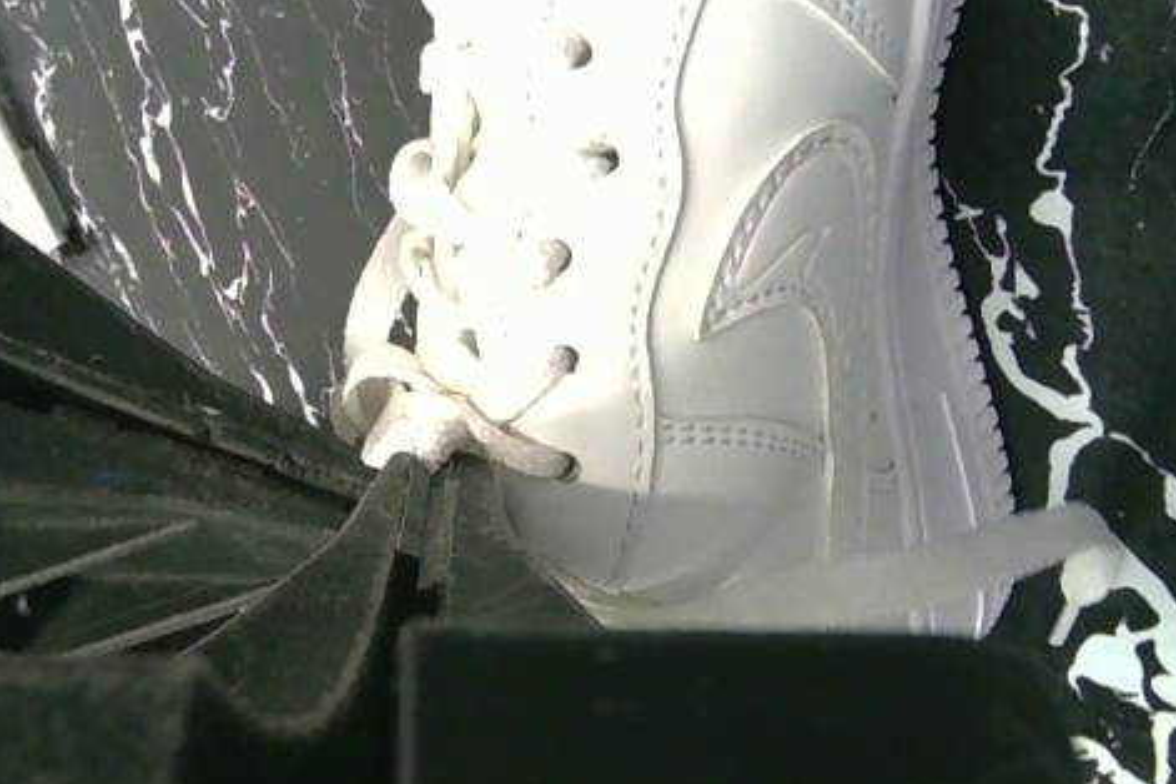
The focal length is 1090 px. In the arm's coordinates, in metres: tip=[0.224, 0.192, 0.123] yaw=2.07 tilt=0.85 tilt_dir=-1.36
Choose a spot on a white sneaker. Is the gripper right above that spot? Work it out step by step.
White sneaker: pixel (667, 243)
Going straight down, the gripper lands at: (867, 200)
Error right in the image ≈ 0.015 m (measured parallel to the ground, though from here the point appears left of the landing spot)
Error up in the image ≈ 0.033 m (measured parallel to the ground, though from here the point appears below the landing spot)
Image right, in the arm's axes = (cos(yaw), sin(yaw)) = (cos(2.07), sin(2.07)) = (-0.479, 0.878)
Image up, in the arm's axes = (-sin(yaw), cos(yaw)) = (-0.878, -0.479)
Move = error right * image right + error up * image up = 0.015 * (-0.479, 0.878) + 0.033 * (-0.878, -0.479) = (-0.036, -0.003) m
New position = tip + move = (0.224, 0.192) + (-0.036, -0.003) = (0.188, 0.189) m
Length of the move = sqrt((-0.036)^2 + (-0.003)^2) = 0.036 m
Lined up (within 0.02 m)? 0.036 >= 0.02, so no
